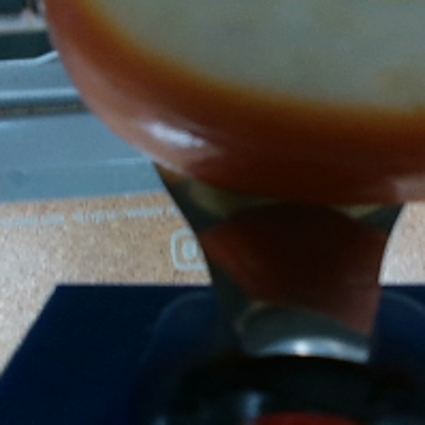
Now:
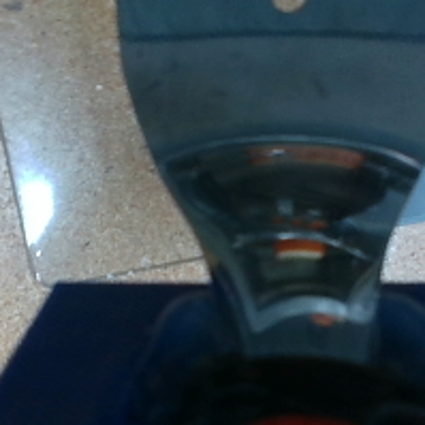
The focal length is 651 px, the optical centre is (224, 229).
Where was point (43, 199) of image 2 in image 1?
out of view
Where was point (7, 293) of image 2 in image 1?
out of view
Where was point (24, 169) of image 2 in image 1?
out of view
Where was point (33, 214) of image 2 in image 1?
out of view
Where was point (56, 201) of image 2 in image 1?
out of view
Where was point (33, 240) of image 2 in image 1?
out of view
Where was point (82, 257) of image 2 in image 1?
out of view
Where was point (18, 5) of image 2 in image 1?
out of view
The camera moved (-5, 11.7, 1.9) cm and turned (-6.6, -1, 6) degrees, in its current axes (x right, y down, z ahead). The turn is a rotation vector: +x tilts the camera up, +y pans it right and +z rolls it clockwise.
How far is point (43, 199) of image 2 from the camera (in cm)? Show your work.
Match in image 1: out of view, so can't triangulate
Depth by eye ≈ 24.1 cm
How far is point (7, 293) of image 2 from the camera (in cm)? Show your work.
Match in image 1: out of view, so can't triangulate
Depth by eye ≈ 24.6 cm
